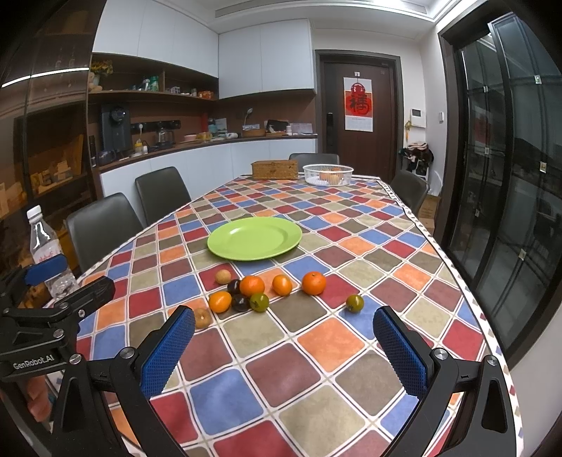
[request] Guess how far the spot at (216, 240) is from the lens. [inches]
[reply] 19.5
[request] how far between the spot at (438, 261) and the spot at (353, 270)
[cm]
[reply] 21.3
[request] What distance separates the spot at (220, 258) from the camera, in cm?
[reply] 44.8
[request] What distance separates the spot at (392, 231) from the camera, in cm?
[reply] 53.9
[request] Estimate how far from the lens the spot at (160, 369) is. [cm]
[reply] 6.7
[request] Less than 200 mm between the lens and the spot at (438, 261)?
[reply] No.
